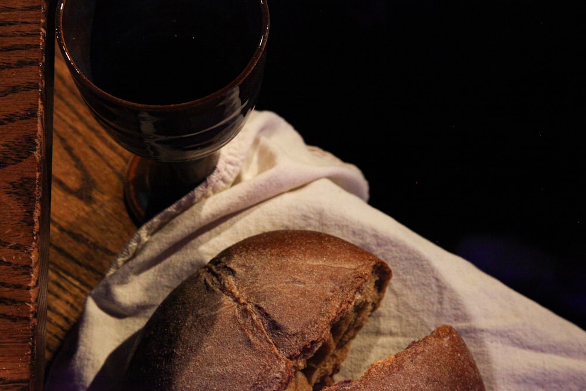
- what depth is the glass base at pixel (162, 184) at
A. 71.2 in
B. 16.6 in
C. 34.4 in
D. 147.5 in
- B
